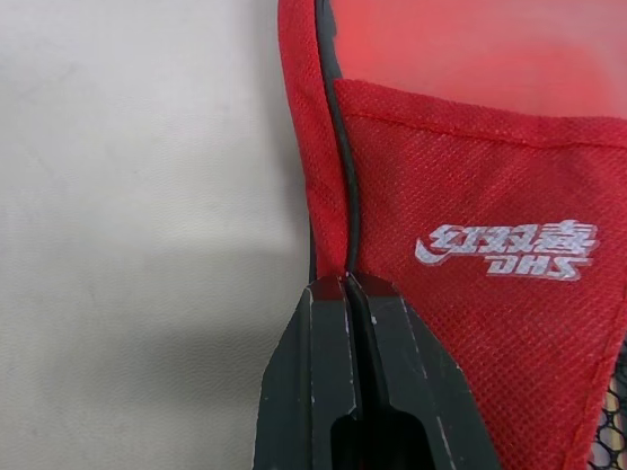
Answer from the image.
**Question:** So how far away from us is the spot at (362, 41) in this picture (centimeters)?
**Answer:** That's 12 centimeters.

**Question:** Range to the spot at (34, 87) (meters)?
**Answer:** Depth: 0.12 meters.

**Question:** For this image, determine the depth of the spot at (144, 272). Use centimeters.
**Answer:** Roughly 11 centimeters.

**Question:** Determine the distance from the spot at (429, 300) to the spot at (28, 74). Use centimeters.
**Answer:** Roughly 13 centimeters.

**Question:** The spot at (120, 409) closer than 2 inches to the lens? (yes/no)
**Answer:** no

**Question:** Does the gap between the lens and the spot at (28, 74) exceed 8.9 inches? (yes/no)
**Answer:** no

